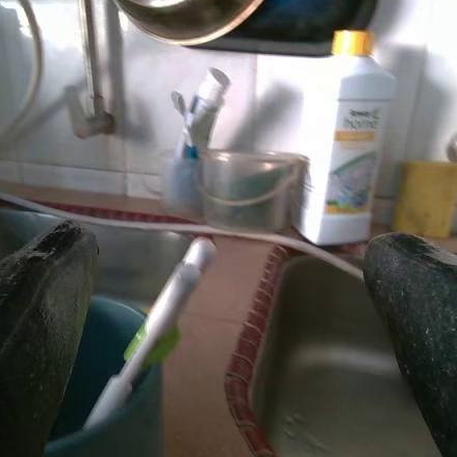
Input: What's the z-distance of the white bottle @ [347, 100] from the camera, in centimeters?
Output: Approximately 42.5 cm
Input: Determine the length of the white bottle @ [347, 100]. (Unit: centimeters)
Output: Approximately 22.8 cm
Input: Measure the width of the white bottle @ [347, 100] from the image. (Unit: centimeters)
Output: Approximately 8.9 cm
